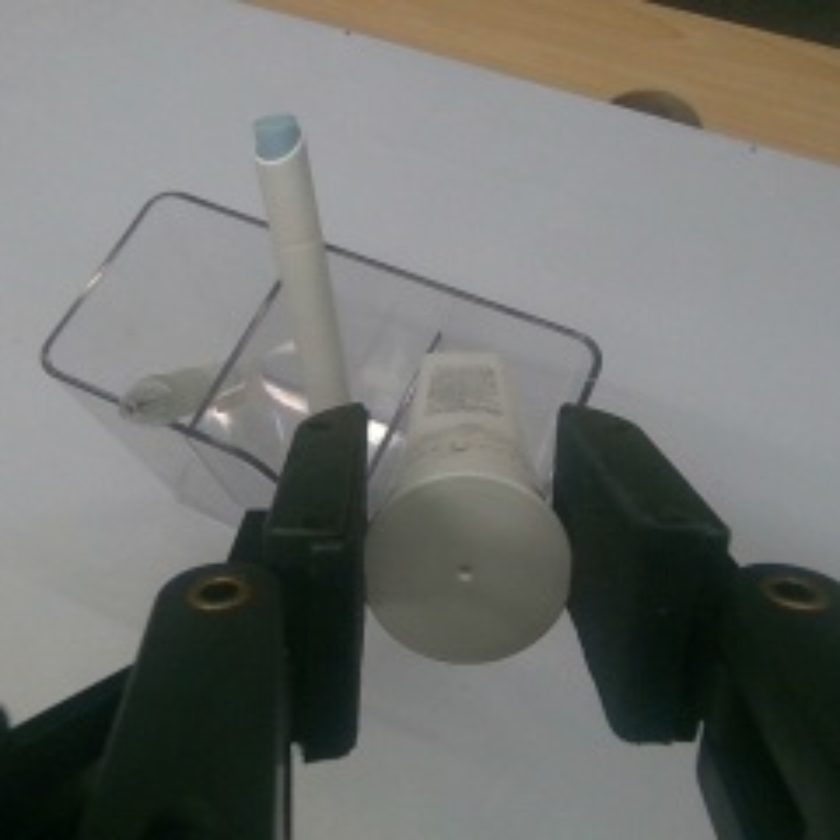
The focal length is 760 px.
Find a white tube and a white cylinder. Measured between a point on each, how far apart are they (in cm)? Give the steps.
White tube: pixel (285, 180), depth ≈ 17.5 cm
White cylinder: pixel (467, 537), depth ≈ 8.7 cm
Difference across the image ≈ 7.6 cm
Depth difference = 17.5 - 8.7 = 8.8 cm
Straight-line distance = sqrt(difference across the image^2 + depth difference^2) = sqrt(7.6^2 + 8.8^2) = 11.6 cm
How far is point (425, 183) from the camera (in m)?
0.333
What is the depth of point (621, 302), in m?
0.302
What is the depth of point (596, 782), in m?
0.233
